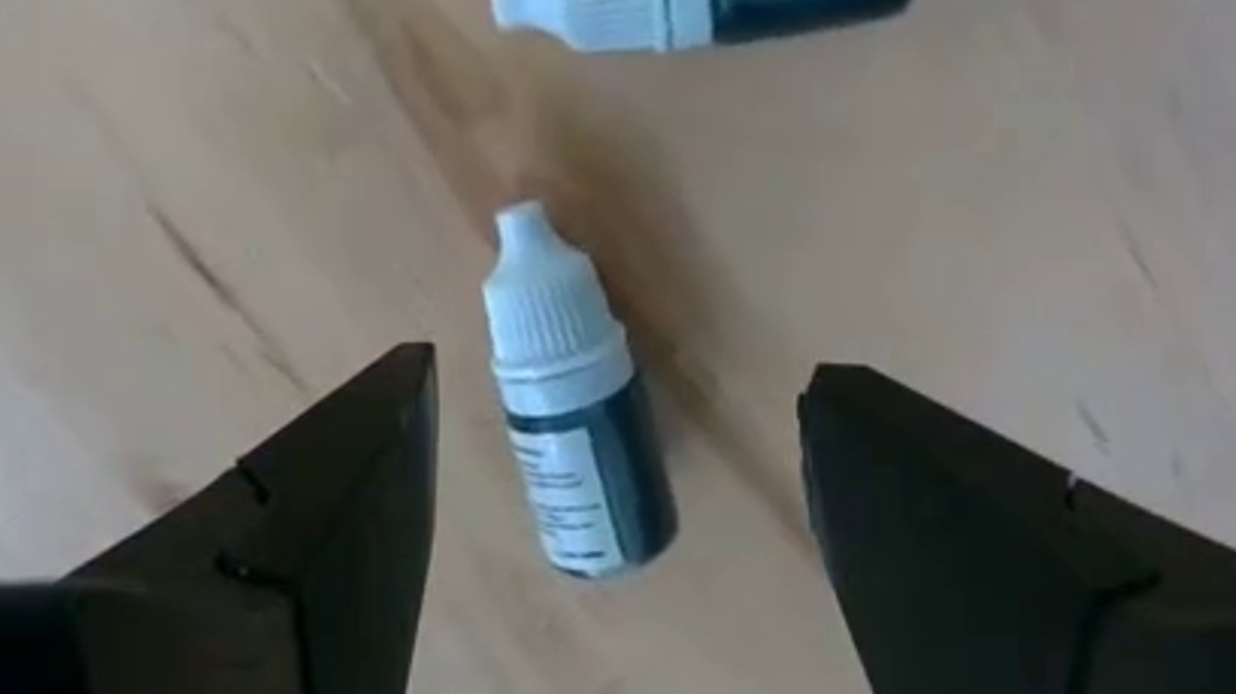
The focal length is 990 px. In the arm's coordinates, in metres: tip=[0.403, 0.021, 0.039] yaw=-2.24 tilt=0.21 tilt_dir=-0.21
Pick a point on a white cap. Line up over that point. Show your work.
White cap: at (564, 365)
Where the gripper would land: (634, 351)
Gap right in the image: about -0.009 m
Gap up in the image: about 0.000 m
Image right, in the arm's axes = (cos(yaw), sin(yaw)) = (cos(-2.24), sin(-2.24)) = (-0.620, -0.784)
Image up, in the arm's axes = (-sin(yaw), cos(yaw)) = (0.784, -0.620)
Move = gap right * image right + gap up * image up = -0.009 * (-0.620, -0.784) + 0.000 * (0.784, -0.620) = (0.006, 0.007) m
Goal = tip + move = (0.403, 0.021) + (0.006, 0.007) = (0.409, 0.028) m
Length of the move = sqrt(0.006^2 + 0.007^2) = 0.009 m
Lined up before the move (within 0.02 m)? 0.009 < 0.02, so yes
